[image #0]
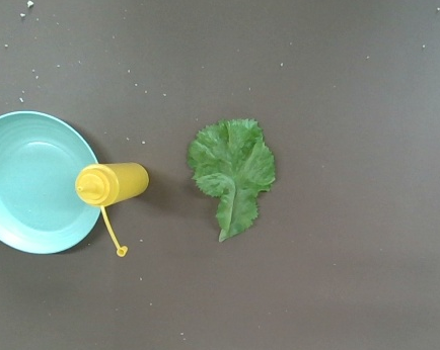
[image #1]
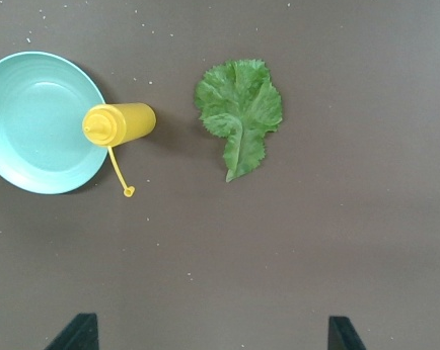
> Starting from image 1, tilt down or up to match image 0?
Up.
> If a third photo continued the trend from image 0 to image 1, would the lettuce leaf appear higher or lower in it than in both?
Higher.
